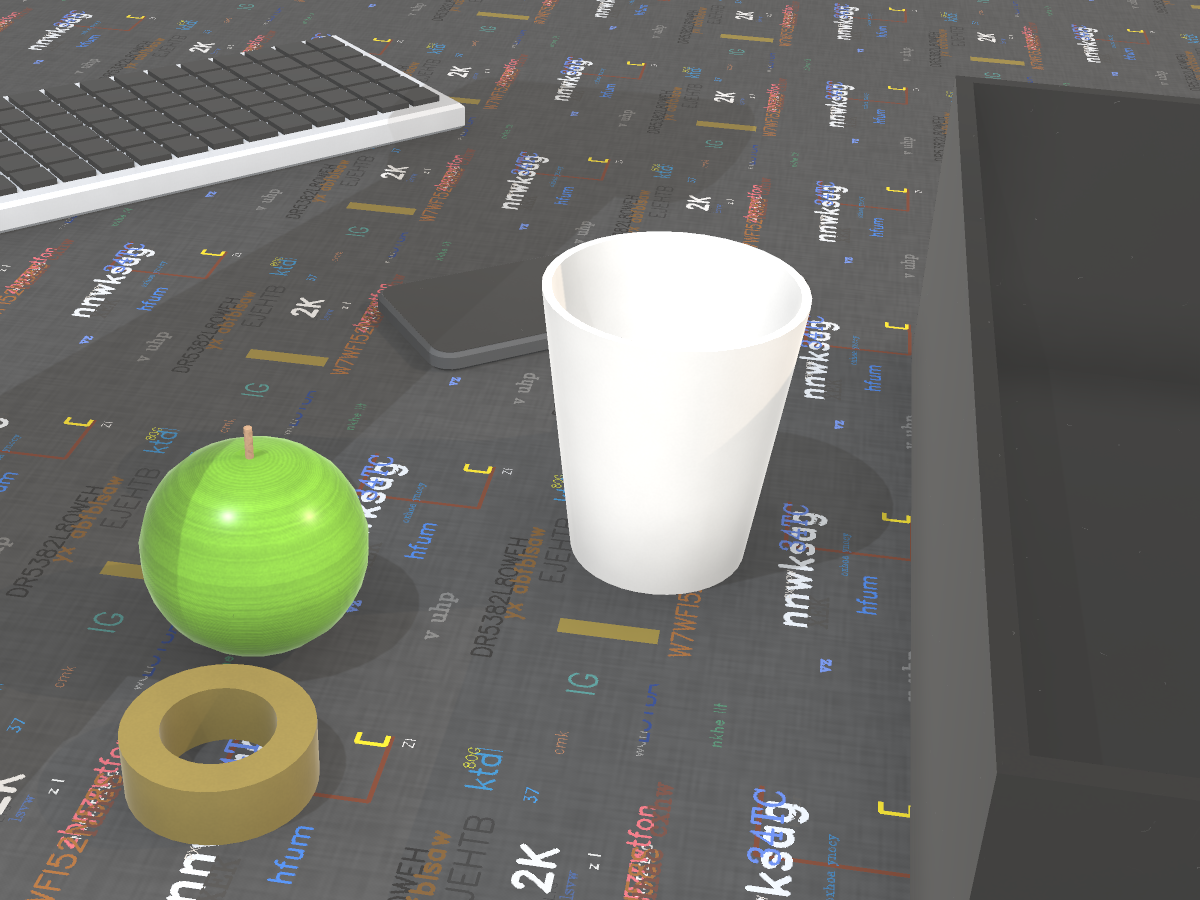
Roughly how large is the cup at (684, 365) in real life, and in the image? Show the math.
Real size ~ 11.9 cm
Opposite edges: (670, 232), (709, 586)
Size in pixels = sqrt((709 - 670)**2 + (586 - 232)**2) = 356 px
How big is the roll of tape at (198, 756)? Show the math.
Real size ~ 5.2 cm
Opposite edges: (121, 766), (317, 742)
Size in pixels = sqrt((317 - 121)**2 + (766 - 742)**2) = 197 px
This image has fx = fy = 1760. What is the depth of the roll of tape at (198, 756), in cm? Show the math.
Depth = focal length * real size / size in pixels = 1760 * 5.2 / 197 = 46.5 cm
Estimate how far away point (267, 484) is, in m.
0.512
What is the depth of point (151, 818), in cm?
47.3
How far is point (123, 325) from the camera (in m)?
0.721
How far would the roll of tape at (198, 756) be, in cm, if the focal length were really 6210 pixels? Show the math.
Depth = focal length * real size / size in pixels = 6210 * 5.2 / 197 = 163.9 cm
